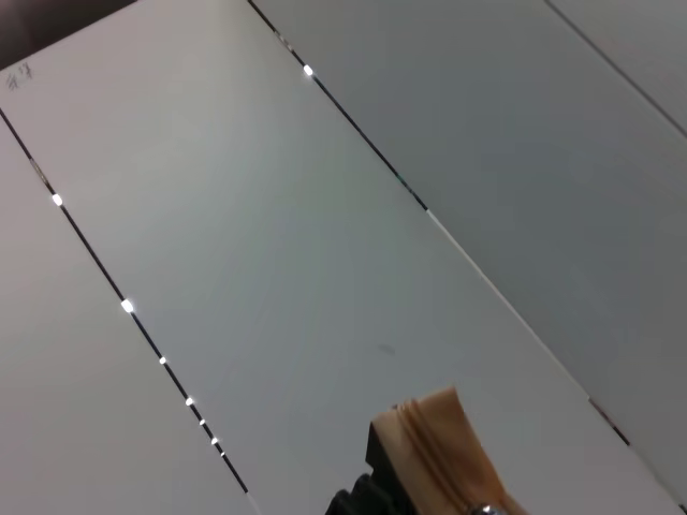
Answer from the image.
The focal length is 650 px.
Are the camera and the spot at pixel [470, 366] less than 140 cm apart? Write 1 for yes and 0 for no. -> 1
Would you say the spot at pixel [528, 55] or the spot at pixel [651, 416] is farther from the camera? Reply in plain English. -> Looking at the spot at pixel [528, 55] and the spot at pixel [651, 416], the one further back is the spot at pixel [651, 416].
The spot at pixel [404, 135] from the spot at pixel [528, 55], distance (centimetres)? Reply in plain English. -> The distance of the spot at pixel [404, 135] from the spot at pixel [528, 55] is about 28.6 cm.
